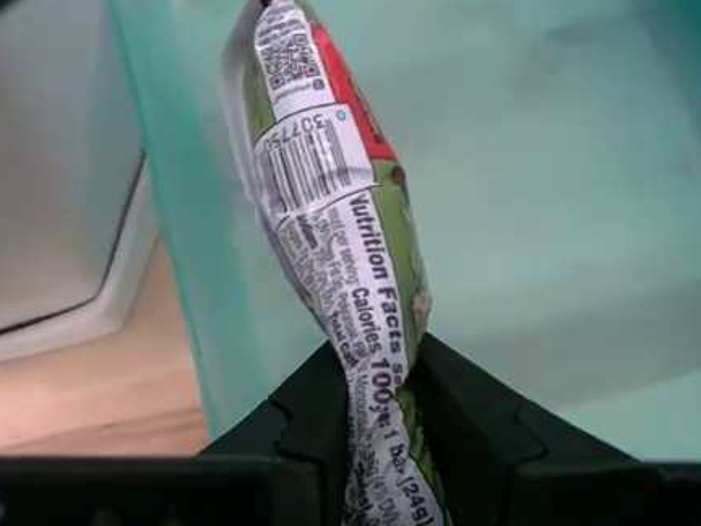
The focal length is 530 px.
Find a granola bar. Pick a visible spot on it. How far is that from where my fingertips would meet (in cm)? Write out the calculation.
Where the fingertips would meet: pixel (385, 360), depth ≈ 11.0 cm
Granola bar: pixel (333, 182), depth ≈ 9.4 cm
Forward = object depth - fingertip depth = 9.4 - 11.0 = -1.6 cm
Right of the fingertips ≈ -1.1 cm
Down from the fingertips ≈ -3.4 cm
Straight-line distance = √(forward² + right² + down²) = √((-1.6)² + (-1.1)² + (-3.4)²) = 3.9 cm
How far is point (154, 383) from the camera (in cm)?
17.0
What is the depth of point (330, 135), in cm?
9.6
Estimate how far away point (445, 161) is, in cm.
18.6
